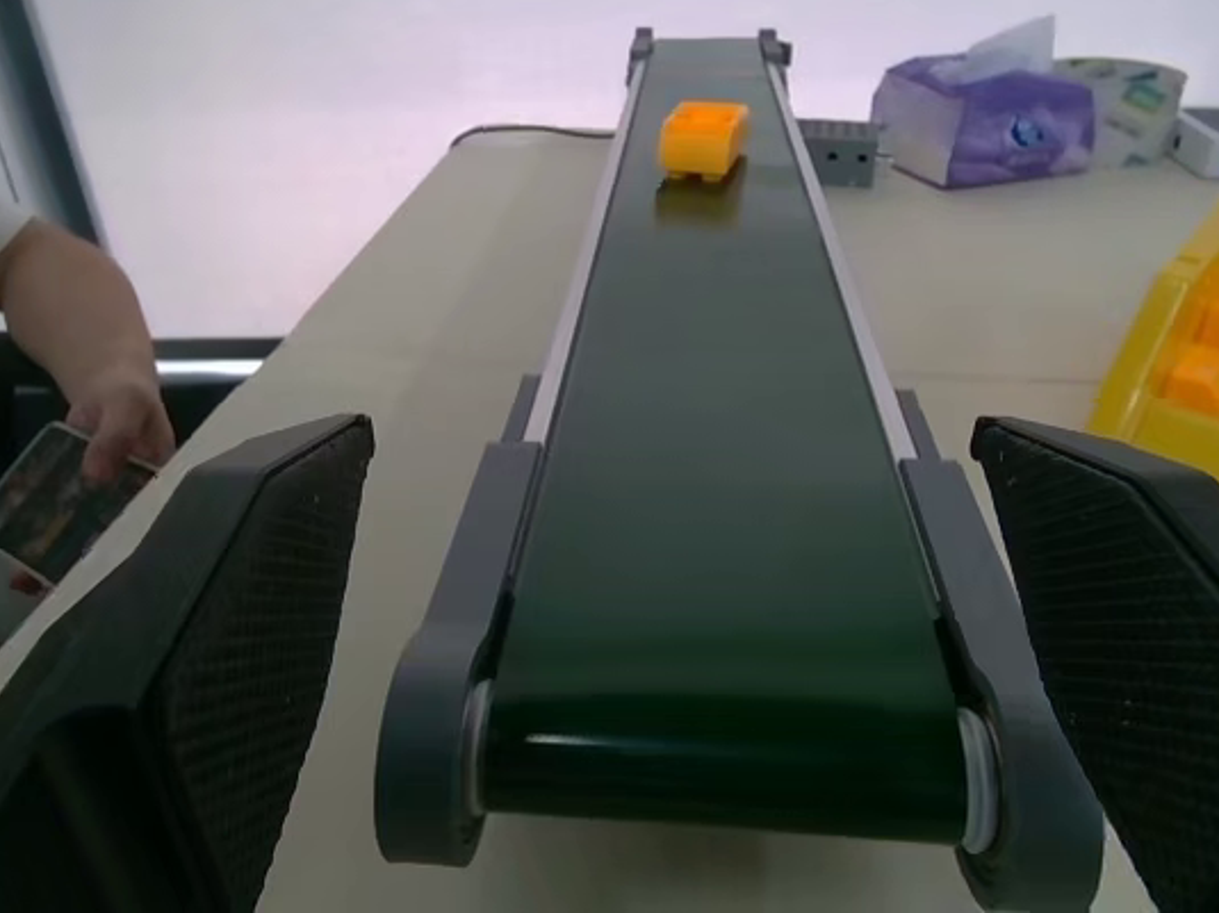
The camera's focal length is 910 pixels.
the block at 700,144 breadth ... 3.6 centimeters
